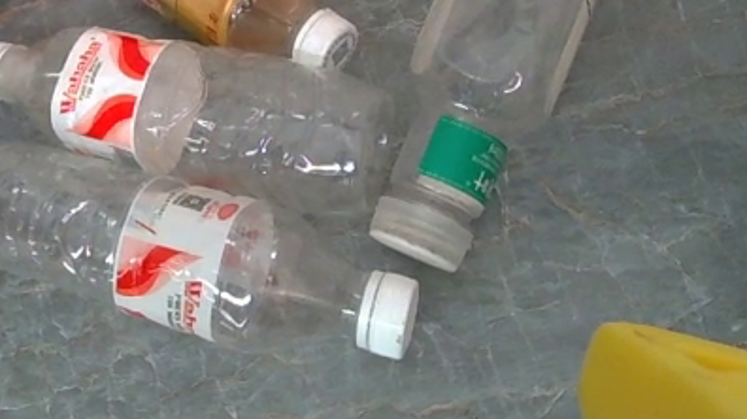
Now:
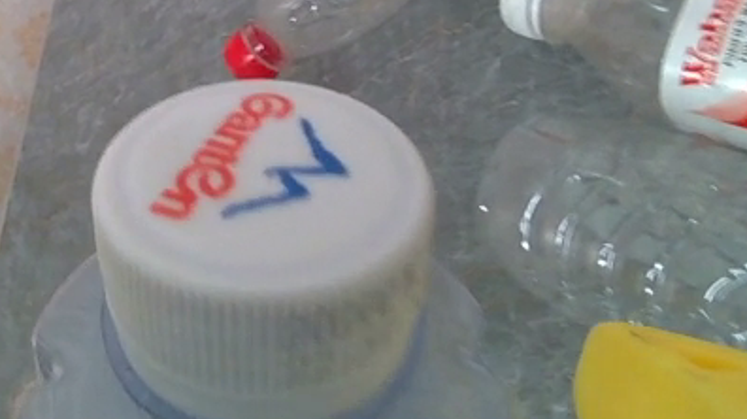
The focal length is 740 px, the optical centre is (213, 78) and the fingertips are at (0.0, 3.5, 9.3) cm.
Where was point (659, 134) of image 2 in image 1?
[55, 150]
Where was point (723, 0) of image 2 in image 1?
[81, 65]
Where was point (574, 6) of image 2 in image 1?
[19, 76]
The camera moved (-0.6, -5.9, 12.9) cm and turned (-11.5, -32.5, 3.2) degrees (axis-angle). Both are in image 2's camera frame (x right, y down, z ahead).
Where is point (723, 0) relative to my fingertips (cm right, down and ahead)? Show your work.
Match in image 1: (81, 65)
Lens distortion: small
Without the rotation = (81, 65) rotated by (11.5, 32.5, -3.2) degrees = (516, -101)
Shift in x = 516 - 723 = -207 px
Pixels from centre = 516 - 213 = 303 px
Depth = (focal length * move right - pixels from centre * move ahead) / shift = (740 * (-0.6) - 303 * 12.9) / (-207) = (-444 - 3908.7) / (-207) = -4352.7 / (-207) = 21.0 cm
Right of the camera: about 14.7 cm
Down from the camera: about -2.2 cm
From the fingertips = (right, down, depth) - fingertips = (14.7, -2.2, 21.0) - (0.0, 3.5, 9.3) = (14.7, -5.7, 11.7) cm
Between the fingers? no
